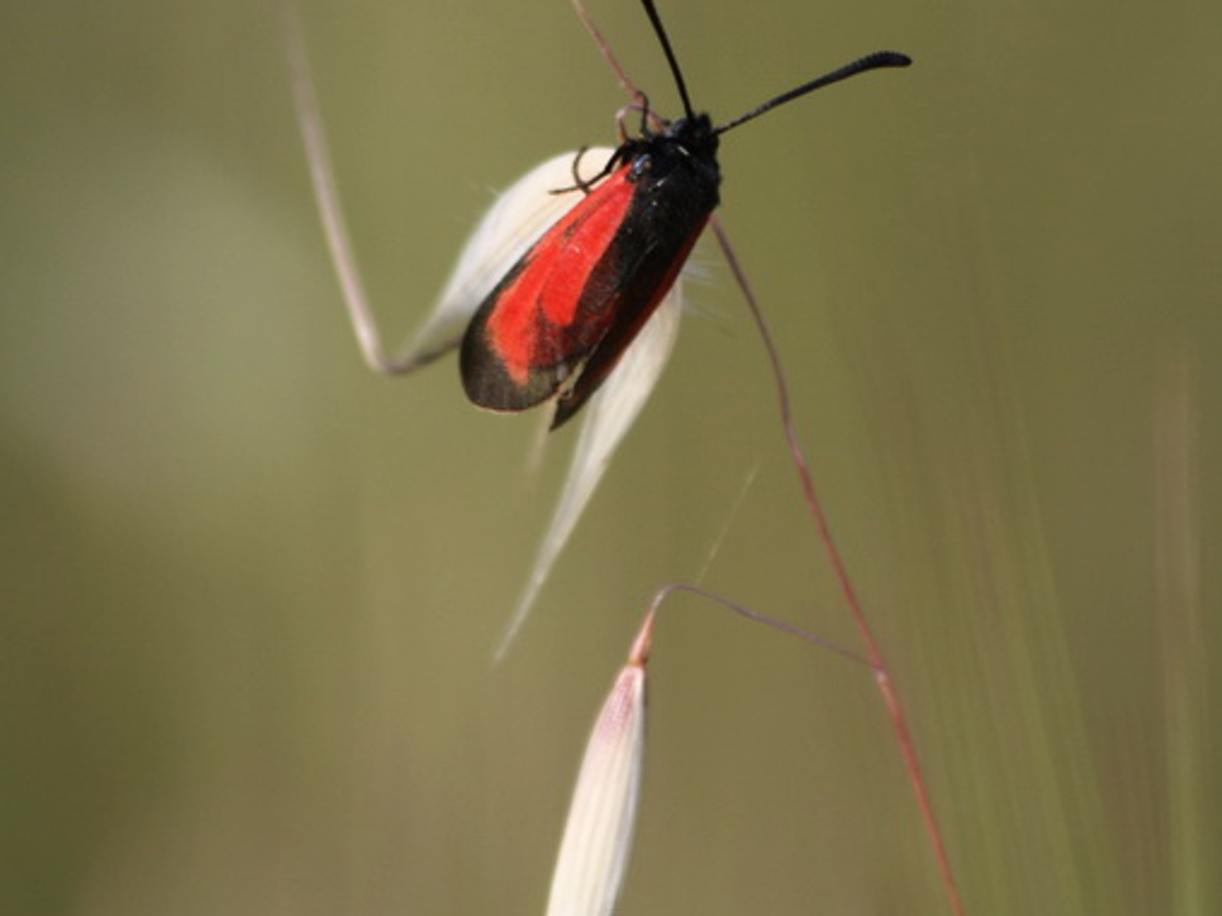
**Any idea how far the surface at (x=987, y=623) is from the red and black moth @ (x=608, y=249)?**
around 1.0 inches

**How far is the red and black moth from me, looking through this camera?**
around 3.9 inches

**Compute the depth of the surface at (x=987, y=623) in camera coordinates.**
around 3.2 inches

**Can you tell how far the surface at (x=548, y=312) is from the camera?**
around 3.8 inches

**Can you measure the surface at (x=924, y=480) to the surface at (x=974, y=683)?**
around 0.3 inches

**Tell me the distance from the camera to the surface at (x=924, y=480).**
around 3.3 inches

